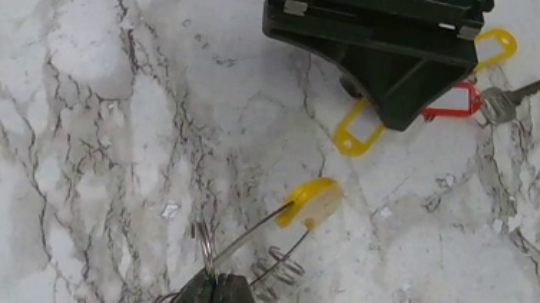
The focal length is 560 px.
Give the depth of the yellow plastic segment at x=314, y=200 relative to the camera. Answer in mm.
320 mm
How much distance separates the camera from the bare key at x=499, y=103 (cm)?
34.7 cm
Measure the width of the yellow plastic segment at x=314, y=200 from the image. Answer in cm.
3.3 cm
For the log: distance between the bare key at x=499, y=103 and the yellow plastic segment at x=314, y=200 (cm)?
13.6 cm
